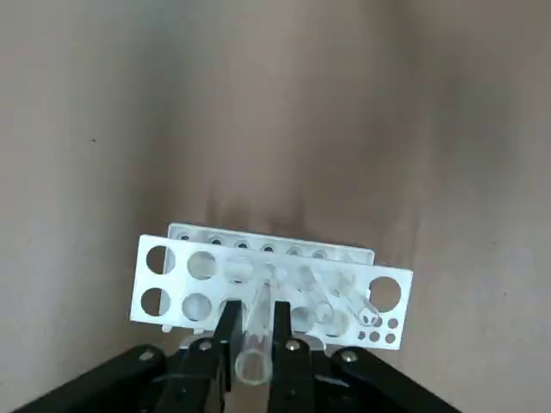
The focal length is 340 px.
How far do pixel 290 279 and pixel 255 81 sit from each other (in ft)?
0.69

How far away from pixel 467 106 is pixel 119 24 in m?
0.38

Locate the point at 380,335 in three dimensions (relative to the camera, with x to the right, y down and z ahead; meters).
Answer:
(0.086, 0.104, 0.277)

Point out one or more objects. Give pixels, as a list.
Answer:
- slender clear tube [255, 354]

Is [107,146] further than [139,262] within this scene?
Yes

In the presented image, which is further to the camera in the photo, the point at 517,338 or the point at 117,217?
the point at 517,338

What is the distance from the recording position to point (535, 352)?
0.39 metres

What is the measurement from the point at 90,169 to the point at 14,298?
0.16 m

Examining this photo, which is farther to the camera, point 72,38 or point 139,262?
point 72,38

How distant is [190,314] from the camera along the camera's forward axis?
266 mm

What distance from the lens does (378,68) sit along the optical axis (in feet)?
1.17

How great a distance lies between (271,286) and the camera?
26.6 cm

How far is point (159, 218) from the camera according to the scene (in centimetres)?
35.3

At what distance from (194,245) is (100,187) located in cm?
15.6

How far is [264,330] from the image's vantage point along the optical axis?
141 mm

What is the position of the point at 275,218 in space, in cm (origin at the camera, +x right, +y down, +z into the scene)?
(-0.2, 0.7, 36.1)

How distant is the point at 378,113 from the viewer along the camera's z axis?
359 mm

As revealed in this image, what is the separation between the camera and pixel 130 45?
338 mm
